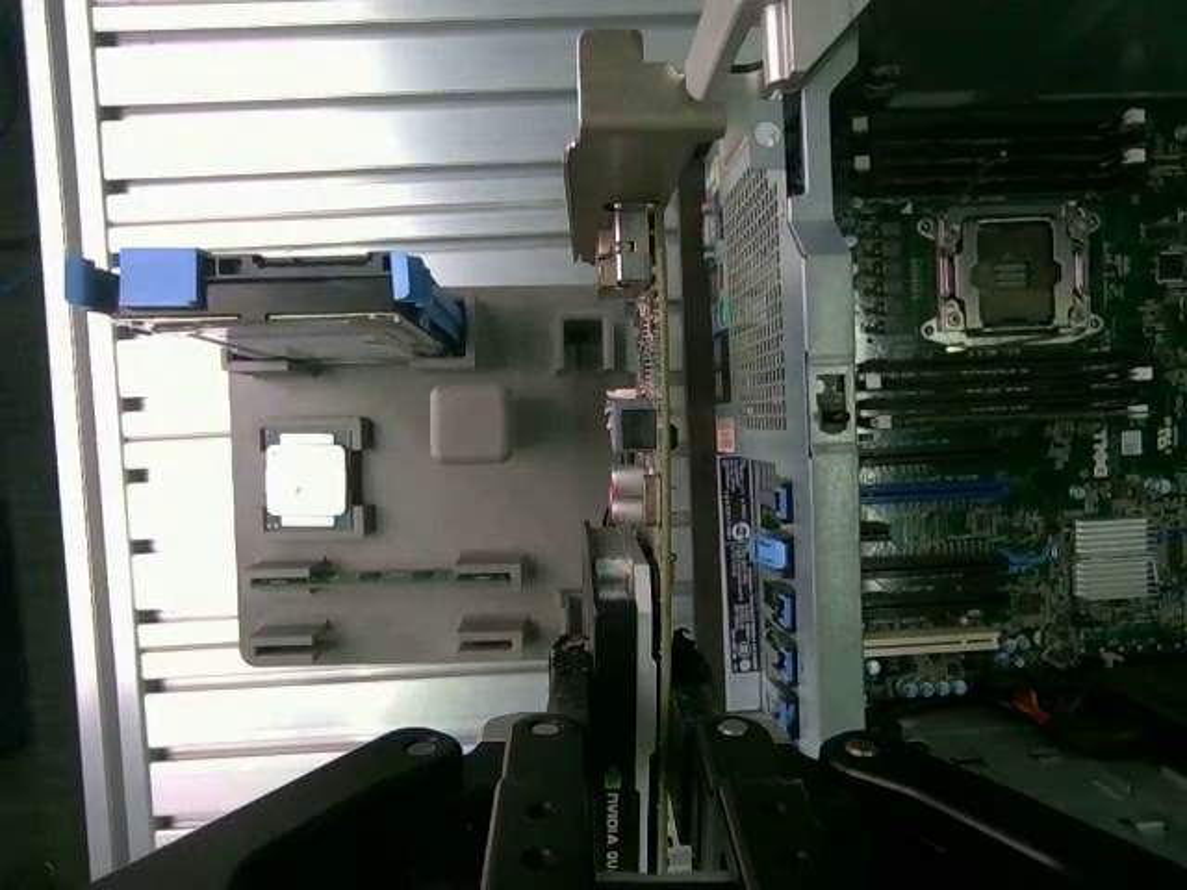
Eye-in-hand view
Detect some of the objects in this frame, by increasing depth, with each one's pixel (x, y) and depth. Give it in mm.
- silver cpu processor: [1008, 275], 394 mm
- green motherboard: [1021, 275], 394 mm

